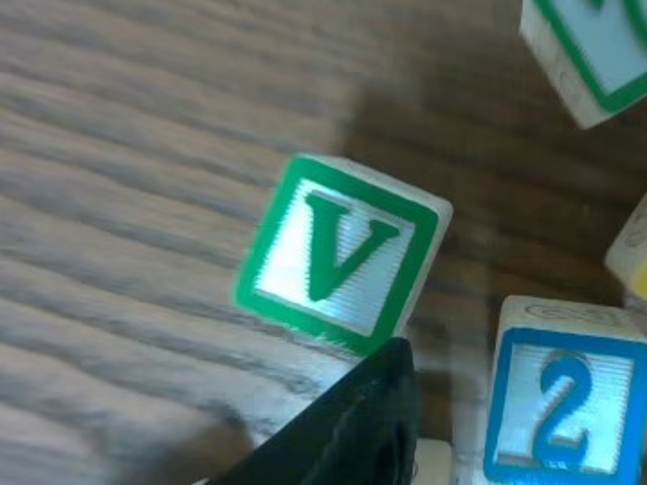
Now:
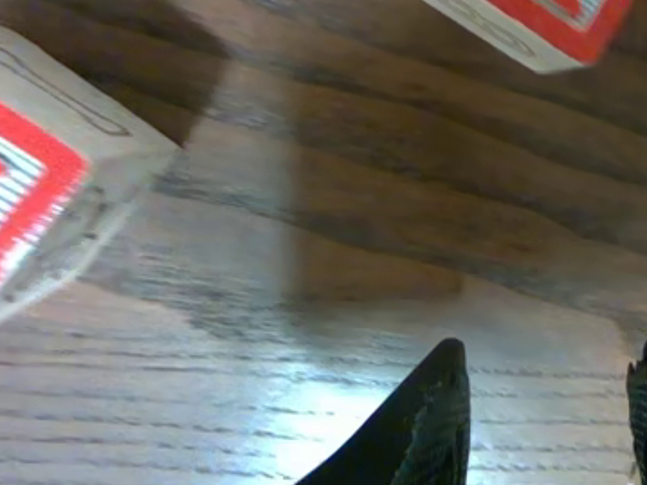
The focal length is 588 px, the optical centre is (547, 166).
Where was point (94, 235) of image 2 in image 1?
out of view
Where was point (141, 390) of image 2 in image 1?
out of view
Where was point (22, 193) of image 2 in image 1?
out of view
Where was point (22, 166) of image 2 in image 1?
out of view
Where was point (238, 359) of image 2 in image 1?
out of view
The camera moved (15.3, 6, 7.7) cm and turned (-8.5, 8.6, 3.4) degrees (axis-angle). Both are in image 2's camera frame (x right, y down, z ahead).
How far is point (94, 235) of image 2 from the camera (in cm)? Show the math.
Match in image 1: out of view, so can't triangulate
Estimated depth: about 8.8 cm
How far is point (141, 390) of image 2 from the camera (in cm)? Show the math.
Match in image 1: out of view, so can't triangulate
Estimated depth: about 10.0 cm
